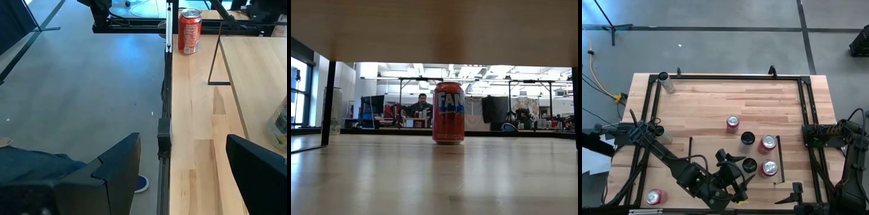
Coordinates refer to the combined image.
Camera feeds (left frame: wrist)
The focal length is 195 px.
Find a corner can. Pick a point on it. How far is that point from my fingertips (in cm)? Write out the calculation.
Where the fingertips would meet: at (189, 140), depth ≈ 10.9 cm
Corner can: at (189, 31), depth ≈ 54.9 cm
Ahead = object depth - fingertip depth = 54.9 - 10.9 = 44.0 cm
Right of the fingertips ≈ 4.5 cm
Down from the fingertips ≈ -23.5 cm
Straight-line distance = sqrt(ahead^2 + right^2 + down^2) = sqrt(44.0^2 + 4.5^2 + (-23.5)^2) = 50.1 cm
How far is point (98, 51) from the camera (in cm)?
205.8
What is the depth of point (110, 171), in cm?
6.4
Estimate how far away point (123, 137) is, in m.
1.404
